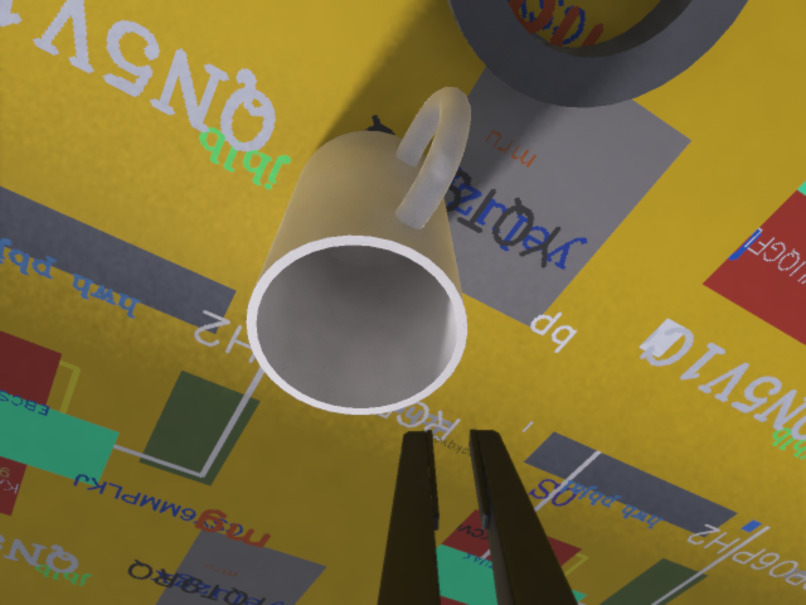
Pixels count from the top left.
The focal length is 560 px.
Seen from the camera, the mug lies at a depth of 25 cm.
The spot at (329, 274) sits 16 cm from the gripper's fingertips.
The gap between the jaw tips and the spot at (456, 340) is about 7 cm.
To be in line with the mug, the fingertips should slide 2 cm left.
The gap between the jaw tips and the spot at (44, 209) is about 25 cm.
